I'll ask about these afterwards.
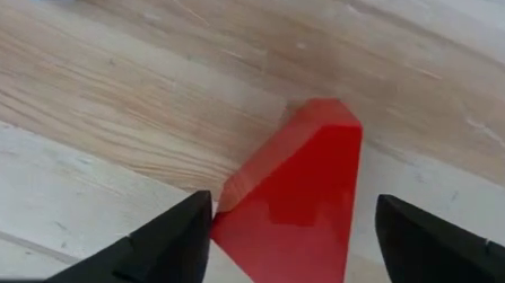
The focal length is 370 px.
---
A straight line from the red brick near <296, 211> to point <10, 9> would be 10.7 cm long.
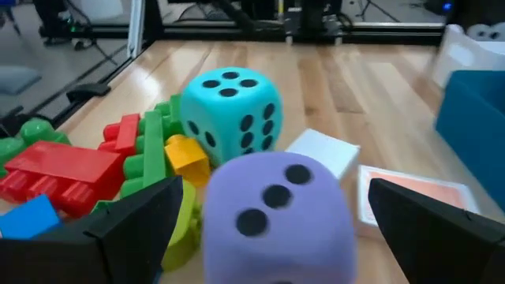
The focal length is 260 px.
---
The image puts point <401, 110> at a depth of 35.5 cm.
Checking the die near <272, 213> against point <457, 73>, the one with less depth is the die near <272, 213>.
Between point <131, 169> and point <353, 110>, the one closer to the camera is point <131, 169>.
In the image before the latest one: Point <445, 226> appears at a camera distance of 8.1 cm.
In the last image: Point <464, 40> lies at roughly 34.7 cm from the camera.
